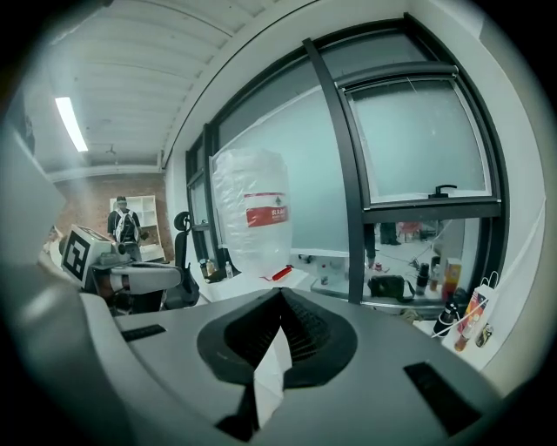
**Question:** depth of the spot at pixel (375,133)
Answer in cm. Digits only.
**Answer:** 56.9

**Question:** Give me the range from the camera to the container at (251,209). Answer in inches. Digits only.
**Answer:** 15.2

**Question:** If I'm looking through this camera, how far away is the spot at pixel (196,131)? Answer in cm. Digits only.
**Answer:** 167.3

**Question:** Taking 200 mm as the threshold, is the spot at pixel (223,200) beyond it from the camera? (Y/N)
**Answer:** Y

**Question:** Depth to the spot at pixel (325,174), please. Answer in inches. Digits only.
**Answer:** 31.0

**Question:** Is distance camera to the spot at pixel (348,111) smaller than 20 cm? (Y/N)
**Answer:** N

